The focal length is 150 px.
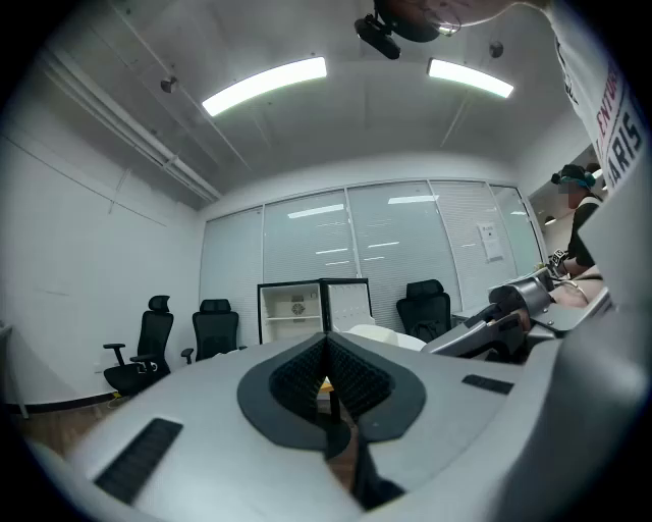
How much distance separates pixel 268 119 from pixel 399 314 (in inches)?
119.68

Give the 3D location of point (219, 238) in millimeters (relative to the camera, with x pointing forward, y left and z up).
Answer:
(1901, 1492, 289)

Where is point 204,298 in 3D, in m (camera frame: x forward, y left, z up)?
(1.732, 1.646, -0.538)

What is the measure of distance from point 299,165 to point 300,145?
1.567ft

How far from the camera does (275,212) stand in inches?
72.41

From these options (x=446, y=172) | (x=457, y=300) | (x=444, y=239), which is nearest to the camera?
(x=457, y=300)

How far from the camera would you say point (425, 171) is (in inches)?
65.20

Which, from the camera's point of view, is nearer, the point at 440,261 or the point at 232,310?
the point at 440,261

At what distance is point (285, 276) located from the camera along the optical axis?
1.612 meters

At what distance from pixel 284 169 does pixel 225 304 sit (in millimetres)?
1944

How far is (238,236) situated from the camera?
1847mm

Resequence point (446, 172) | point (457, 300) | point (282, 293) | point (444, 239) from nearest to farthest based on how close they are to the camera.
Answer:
point (282, 293) → point (457, 300) → point (444, 239) → point (446, 172)

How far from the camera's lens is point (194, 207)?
77.42 inches

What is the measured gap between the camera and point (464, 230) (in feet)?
4.620

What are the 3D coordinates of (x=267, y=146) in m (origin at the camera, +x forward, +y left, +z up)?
(2.092, 0.951, 1.836)

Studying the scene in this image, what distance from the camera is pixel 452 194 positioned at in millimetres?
1525

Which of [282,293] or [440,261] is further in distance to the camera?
[440,261]

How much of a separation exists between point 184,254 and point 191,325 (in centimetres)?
98.9

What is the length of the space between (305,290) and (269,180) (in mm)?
1759

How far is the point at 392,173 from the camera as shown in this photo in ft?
5.633

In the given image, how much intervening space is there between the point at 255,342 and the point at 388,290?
60.06 inches

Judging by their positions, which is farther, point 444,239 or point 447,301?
point 444,239

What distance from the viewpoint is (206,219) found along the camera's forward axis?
203.1 centimetres
